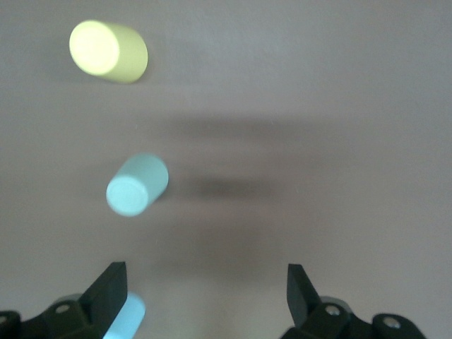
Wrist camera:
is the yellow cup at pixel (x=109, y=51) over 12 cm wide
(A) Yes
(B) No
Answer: B
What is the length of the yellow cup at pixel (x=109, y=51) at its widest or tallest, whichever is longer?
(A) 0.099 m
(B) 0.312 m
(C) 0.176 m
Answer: A
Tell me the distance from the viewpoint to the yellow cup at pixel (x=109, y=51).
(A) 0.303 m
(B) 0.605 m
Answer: A
